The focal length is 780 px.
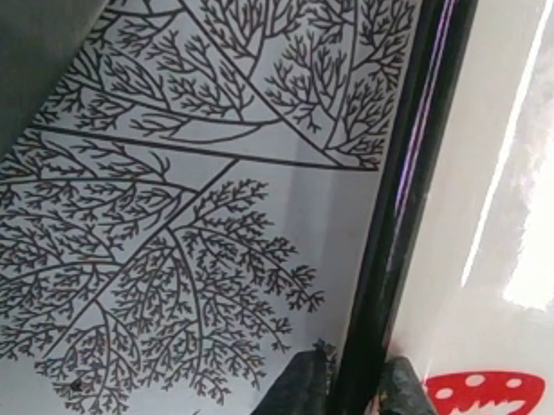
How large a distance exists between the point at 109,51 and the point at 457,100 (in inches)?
2.20

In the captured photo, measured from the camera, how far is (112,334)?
0.474 ft

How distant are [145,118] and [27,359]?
5.1 centimetres

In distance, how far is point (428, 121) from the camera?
4.88 inches

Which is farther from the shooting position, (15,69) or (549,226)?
(549,226)

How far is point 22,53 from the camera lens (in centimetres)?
11.7

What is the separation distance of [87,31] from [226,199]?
0.035m

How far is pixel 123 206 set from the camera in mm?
134

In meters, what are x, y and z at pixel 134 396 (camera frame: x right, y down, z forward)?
(-0.027, 0.037, 0.151)

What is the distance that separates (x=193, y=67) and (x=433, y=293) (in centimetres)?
6.0

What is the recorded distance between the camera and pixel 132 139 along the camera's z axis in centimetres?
12.9

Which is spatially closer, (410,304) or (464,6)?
(464,6)

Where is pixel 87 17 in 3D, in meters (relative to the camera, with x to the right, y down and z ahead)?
(-0.027, -0.027, 0.116)

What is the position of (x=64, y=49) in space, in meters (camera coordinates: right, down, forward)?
(-0.030, -0.022, 0.117)

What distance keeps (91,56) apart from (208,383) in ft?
0.214

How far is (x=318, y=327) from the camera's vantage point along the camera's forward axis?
0.489 ft

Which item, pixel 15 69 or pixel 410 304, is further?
pixel 410 304

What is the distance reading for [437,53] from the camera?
0.121m

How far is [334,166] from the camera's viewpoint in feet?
0.443

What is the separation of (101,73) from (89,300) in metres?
0.041

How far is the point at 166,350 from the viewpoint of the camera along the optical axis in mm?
147
